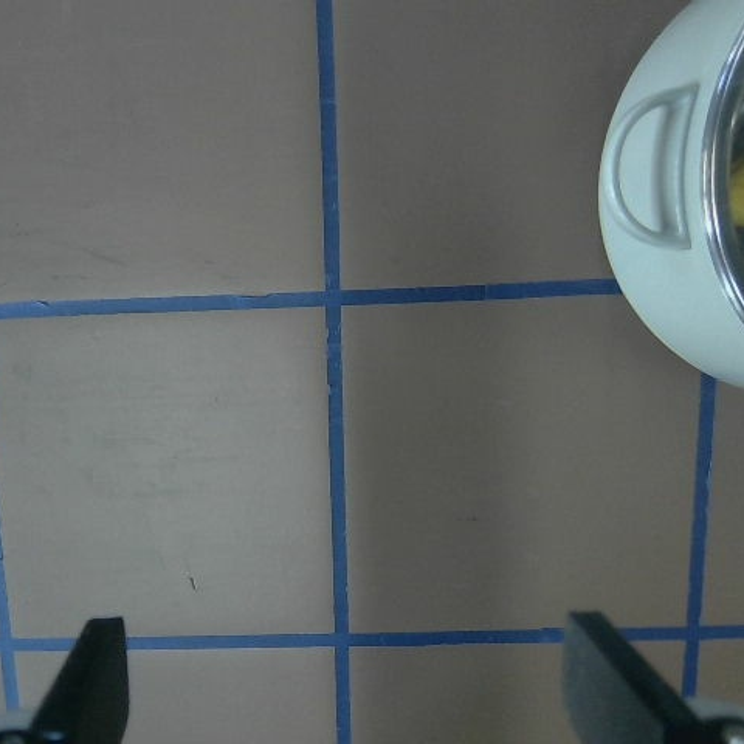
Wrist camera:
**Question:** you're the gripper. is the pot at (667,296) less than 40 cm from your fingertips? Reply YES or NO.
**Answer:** YES

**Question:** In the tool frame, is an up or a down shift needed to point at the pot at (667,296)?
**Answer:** up

